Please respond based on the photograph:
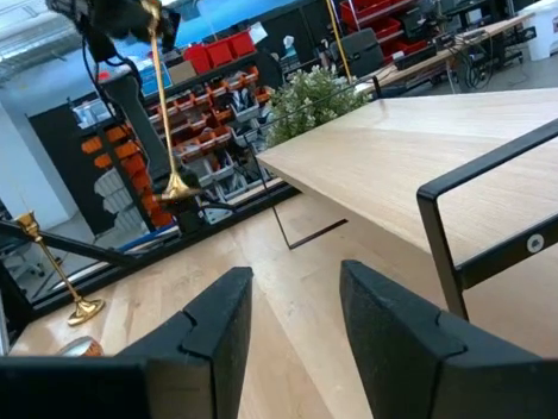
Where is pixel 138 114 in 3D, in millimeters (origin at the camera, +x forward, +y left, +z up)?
(751, 282, 190)

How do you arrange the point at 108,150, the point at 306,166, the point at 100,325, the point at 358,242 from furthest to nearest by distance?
the point at 108,150
the point at 100,325
the point at 358,242
the point at 306,166

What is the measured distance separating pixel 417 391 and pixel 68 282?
759mm

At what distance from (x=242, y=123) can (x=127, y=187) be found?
988 millimetres

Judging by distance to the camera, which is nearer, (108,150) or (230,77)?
(230,77)

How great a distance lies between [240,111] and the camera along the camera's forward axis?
230.0 cm

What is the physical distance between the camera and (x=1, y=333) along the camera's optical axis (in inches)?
24.21

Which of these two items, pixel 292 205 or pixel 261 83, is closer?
pixel 292 205

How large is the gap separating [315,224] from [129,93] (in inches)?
18.23

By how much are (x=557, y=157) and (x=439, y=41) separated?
2.896m

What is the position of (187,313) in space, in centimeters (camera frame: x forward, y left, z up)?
(7.1, 1.7, -2.0)

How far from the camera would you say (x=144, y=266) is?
739 millimetres

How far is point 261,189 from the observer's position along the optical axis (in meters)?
0.857

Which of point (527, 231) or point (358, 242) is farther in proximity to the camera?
point (358, 242)

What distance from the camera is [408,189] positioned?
241mm

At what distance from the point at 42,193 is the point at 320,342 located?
16.943 feet

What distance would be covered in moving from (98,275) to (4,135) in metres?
4.797

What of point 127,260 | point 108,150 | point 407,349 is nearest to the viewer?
point 407,349

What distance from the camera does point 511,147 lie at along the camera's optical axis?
14.8 centimetres

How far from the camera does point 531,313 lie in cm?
30.8

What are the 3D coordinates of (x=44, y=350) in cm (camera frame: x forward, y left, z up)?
(56.8, 36.2, -21.8)

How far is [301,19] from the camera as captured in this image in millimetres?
4515

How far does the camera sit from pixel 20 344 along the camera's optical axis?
62.6cm
